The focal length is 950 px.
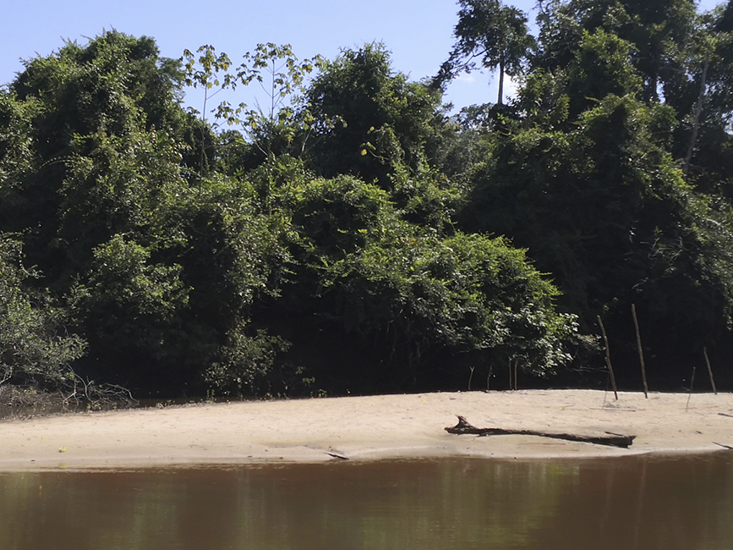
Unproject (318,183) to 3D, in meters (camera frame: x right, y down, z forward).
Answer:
(-1.05, -1.99, 20.63)

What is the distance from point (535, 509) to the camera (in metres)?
9.02

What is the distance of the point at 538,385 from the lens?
68.4 ft

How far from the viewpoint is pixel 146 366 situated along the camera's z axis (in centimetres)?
1860

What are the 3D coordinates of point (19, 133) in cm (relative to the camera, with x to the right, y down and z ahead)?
(-730, -297, 1973)

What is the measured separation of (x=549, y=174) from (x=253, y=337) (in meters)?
8.48

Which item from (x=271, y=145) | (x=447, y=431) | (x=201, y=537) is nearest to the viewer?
(x=201, y=537)

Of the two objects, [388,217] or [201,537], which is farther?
[388,217]

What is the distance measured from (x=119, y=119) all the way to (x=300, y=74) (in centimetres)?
623

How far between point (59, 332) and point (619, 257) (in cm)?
1353

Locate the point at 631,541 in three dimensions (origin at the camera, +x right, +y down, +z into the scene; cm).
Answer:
(221, 223, 808)

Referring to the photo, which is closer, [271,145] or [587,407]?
[587,407]

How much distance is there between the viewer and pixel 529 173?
917 inches

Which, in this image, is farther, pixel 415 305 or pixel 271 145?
pixel 271 145

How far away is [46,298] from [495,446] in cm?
962

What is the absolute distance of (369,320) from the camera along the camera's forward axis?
19.6 meters

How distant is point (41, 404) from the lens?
15.9 meters

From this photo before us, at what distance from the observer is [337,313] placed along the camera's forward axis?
20.0 meters

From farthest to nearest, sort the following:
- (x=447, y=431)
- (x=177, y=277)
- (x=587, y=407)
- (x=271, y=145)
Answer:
(x=271, y=145) > (x=177, y=277) > (x=587, y=407) > (x=447, y=431)

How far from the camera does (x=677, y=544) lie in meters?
8.07

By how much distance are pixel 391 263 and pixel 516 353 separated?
10.4 feet

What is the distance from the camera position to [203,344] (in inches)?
709

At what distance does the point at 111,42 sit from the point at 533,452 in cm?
1585
